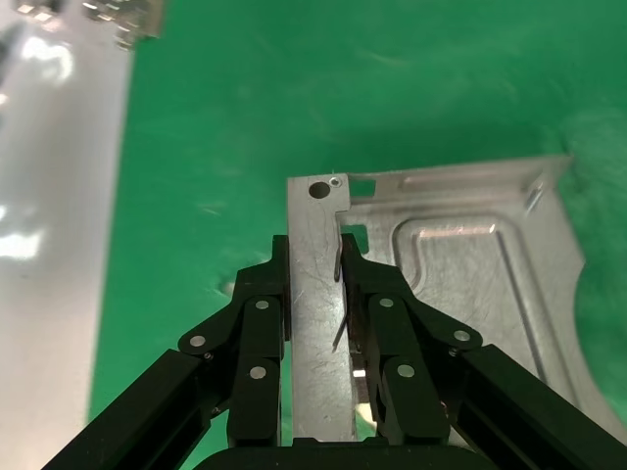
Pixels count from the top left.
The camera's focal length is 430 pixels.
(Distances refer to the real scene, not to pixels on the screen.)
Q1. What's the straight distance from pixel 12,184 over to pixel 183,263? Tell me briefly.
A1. About 359 millimeters, straight-line.

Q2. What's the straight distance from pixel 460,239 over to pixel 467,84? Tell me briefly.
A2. About 79 millimeters, straight-line.

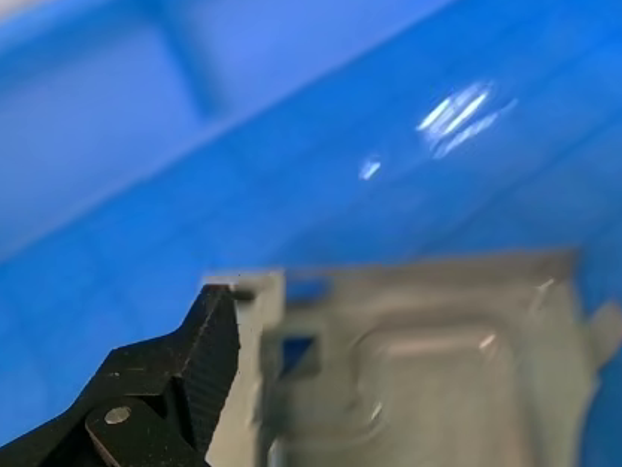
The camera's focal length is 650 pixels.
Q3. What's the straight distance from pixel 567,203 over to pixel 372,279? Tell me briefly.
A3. About 84 millimeters, straight-line.

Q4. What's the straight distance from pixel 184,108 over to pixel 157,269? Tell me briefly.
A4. About 70 millimeters, straight-line.

